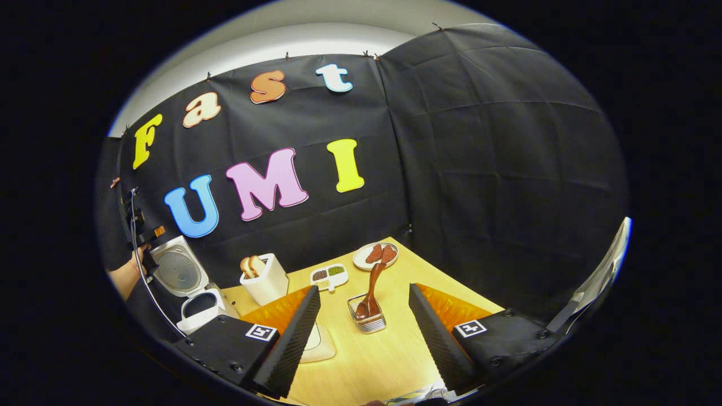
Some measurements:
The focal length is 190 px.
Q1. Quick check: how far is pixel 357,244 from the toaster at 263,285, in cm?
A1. 60.0 cm

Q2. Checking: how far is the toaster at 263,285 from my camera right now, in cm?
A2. 51.1 cm

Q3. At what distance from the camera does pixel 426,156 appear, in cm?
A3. 92.6 cm

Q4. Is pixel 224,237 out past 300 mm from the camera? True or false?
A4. true

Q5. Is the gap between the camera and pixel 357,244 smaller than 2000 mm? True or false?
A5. true

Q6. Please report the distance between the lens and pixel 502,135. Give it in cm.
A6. 53.3 cm

